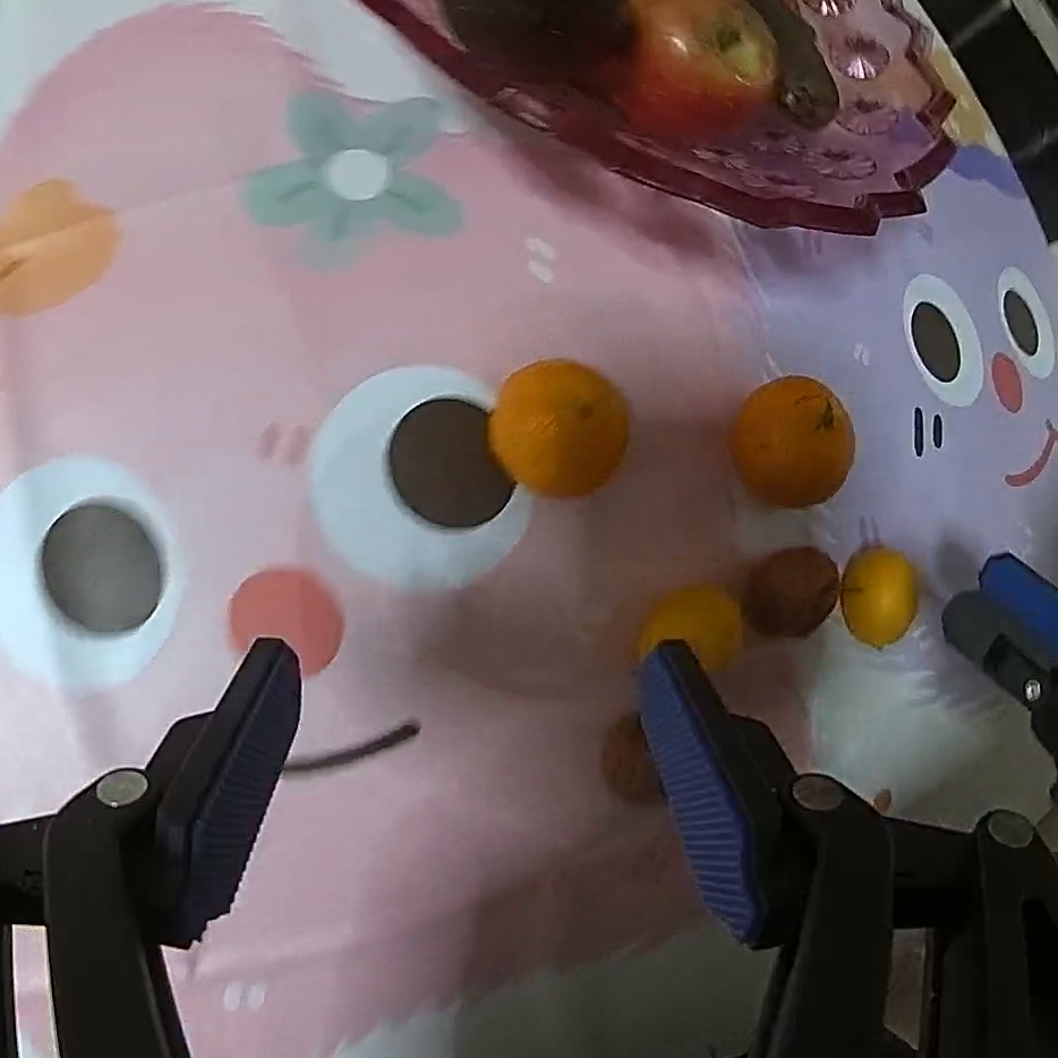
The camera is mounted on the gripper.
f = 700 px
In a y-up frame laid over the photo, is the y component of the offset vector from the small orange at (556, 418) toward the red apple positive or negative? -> positive
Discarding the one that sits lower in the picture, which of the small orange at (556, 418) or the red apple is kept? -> the red apple
